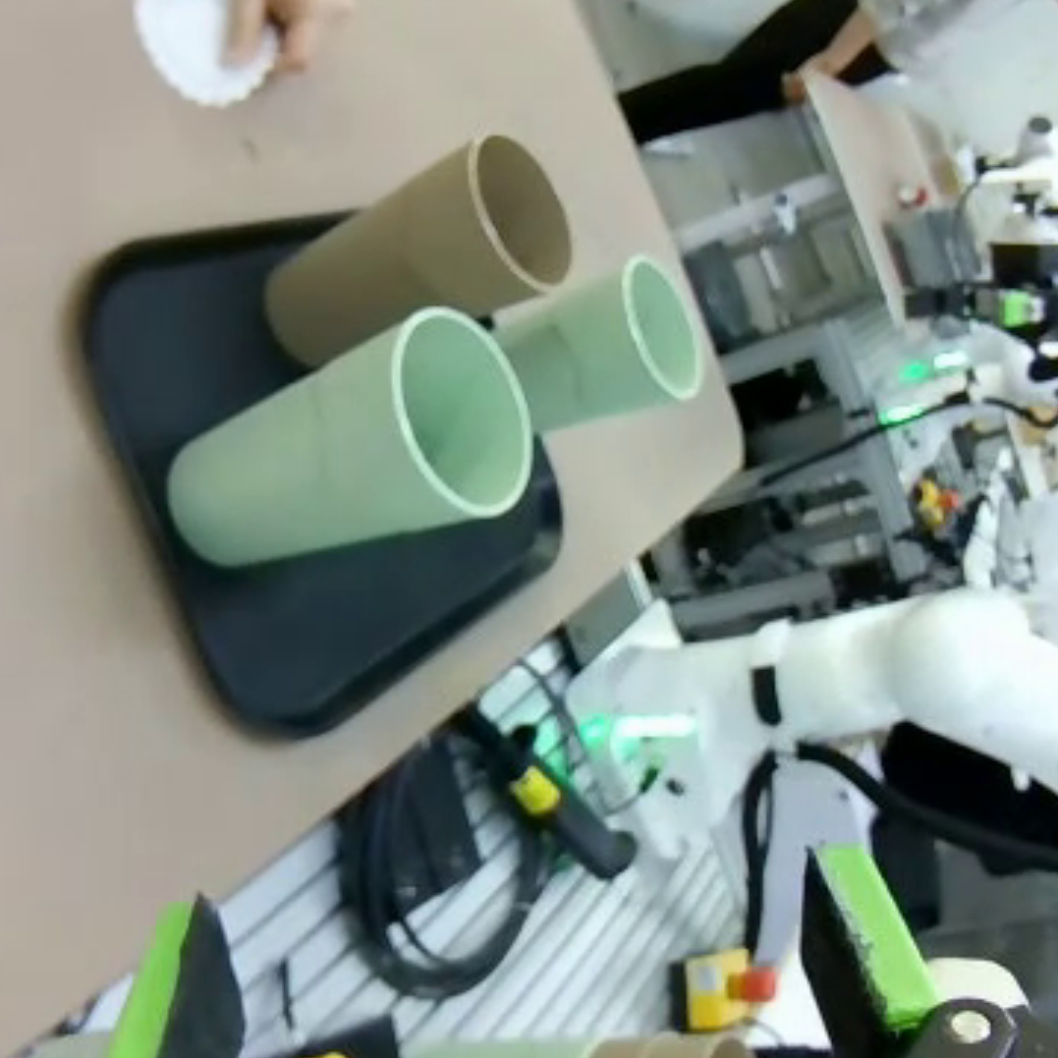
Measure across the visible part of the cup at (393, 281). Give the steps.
True size ≈ 16.8 cm
Edge pixels: (284, 344), (553, 191)
Size in the image = sqrt((553 - 284)^2 + (344 - 191)^2) = 309 px
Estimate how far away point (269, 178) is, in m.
0.62
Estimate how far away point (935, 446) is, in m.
2.25
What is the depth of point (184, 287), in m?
0.54
